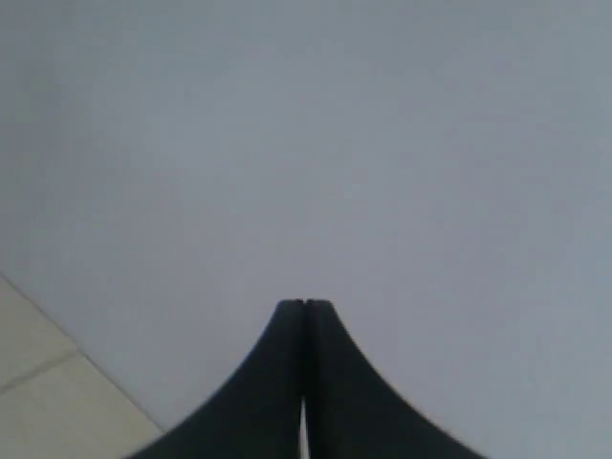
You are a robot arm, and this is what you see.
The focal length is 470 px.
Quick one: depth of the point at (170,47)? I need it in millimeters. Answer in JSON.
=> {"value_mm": 506}
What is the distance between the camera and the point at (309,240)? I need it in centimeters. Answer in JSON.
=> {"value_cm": 50.6}
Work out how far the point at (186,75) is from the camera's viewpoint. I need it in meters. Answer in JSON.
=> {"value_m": 0.509}
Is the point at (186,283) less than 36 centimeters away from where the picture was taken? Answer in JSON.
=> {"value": false}
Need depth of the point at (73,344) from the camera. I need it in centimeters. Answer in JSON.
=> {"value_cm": 67.5}
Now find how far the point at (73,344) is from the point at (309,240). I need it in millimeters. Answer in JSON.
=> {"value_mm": 406}
